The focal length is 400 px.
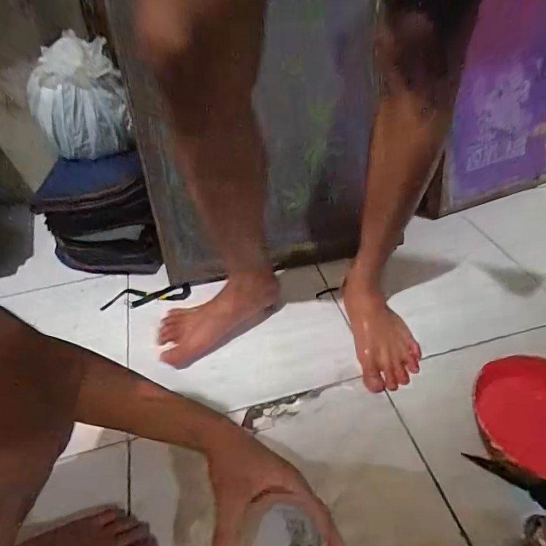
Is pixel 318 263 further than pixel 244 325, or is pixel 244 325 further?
pixel 318 263

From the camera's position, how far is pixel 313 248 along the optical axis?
84.8 centimetres

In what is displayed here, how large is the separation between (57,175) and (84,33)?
0.318 metres

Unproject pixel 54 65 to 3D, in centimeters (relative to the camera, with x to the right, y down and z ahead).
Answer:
(-42.1, -39.8, 76.9)

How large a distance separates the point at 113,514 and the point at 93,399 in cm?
21.3

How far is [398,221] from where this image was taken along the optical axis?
1.981ft

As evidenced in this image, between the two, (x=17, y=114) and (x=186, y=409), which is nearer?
(x=186, y=409)

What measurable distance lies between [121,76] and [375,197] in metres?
0.576

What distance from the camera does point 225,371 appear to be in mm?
677

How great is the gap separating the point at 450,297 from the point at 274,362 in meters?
0.352

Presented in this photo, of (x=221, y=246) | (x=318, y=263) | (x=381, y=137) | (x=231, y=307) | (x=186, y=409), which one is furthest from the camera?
(x=318, y=263)

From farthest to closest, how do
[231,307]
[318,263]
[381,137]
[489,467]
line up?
[318,263] > [231,307] > [489,467] > [381,137]

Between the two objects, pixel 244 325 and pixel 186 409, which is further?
pixel 244 325

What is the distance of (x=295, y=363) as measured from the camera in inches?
26.80

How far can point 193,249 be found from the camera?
0.799 meters

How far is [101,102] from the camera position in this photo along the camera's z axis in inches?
30.52

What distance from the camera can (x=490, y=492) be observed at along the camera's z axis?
53.7cm

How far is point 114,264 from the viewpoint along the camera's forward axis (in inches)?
33.90

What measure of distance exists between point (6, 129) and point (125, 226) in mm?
427

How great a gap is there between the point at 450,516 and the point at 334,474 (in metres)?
0.145

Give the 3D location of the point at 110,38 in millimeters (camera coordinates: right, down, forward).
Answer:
(-320, -462, 789)

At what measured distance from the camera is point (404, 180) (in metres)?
0.540

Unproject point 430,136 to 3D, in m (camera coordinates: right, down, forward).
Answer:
(0.191, -0.165, 0.483)
